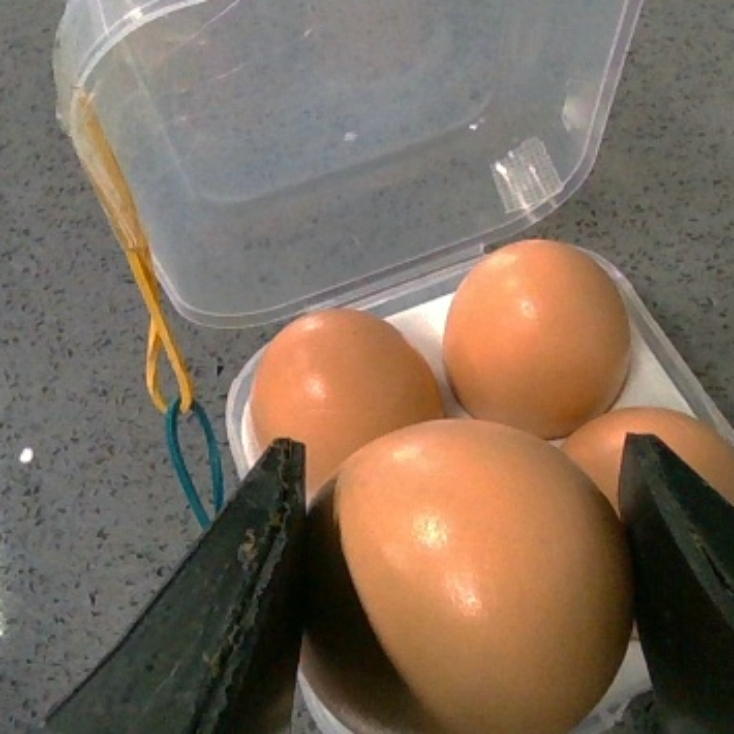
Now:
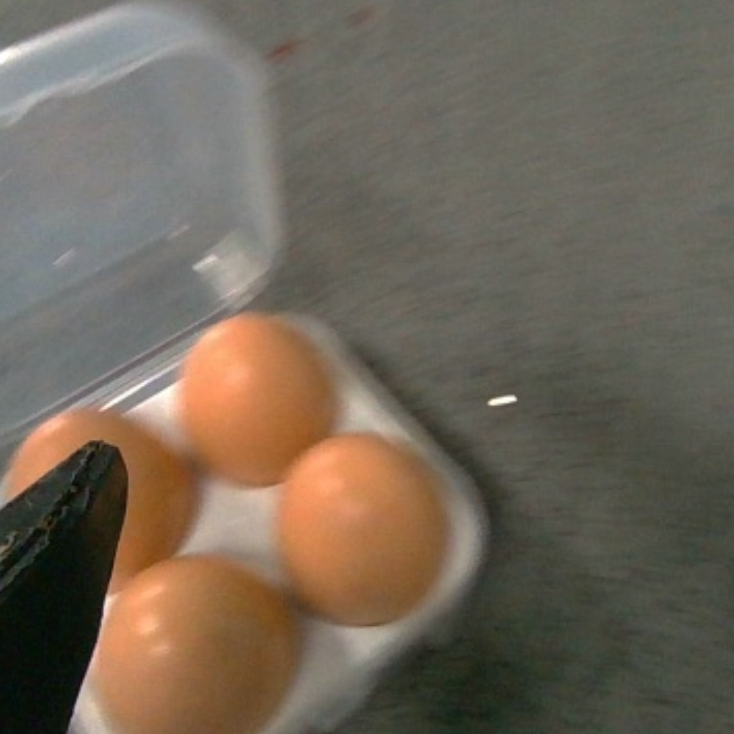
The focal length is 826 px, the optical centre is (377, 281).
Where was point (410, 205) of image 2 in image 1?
[722, 142]
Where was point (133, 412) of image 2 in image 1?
[393, 322]
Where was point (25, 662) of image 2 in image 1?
on the gripper
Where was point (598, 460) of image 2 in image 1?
out of view
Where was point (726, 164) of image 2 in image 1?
out of view
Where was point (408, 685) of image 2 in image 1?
[646, 704]
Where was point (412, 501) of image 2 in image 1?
hidden
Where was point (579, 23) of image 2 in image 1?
out of view
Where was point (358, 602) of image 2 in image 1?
hidden
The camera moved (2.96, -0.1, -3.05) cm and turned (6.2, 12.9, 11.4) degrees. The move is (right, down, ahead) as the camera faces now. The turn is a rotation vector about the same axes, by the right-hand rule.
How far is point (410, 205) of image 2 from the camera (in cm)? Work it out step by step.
Match in image 1: (722, 142)
Lens distortion: small
Corrected for the turn = (722, 142) rotated by (-6.2, -12.9, -11.4) degrees = (494, 195)
Disparity in x = 494 − 410 = 84 px
Pixels from centre = 494 − 377 = 117 px
Depth = (focal length × move right − pixels from centre × move ahead) / disparity = (826 × 2.96 − 117 × (-3.05)) / 84 = (2444.96 − (-356.85)) / 84 = 2801.81 / 84 = 33.4 cm
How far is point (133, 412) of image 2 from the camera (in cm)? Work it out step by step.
Match in image 1: (393, 322)
Lens distortion: small
Corrected for the turn = (393, 322) rotated by (-6.2, -12.9, -11.4) degrees = (222, 429)
Disparity in x = 222 − 133 = 89 px
Pixels from centre = 222 − 377 = -155 px
Depth = (focal length × move right − pixels from centre × move ahead) / disparity = (826 × 2.96 − (-155) × (-3.05)) / 89 = (2444.96 − 472.75) / 89 = 1972.21 / 89 = 22.2 cm
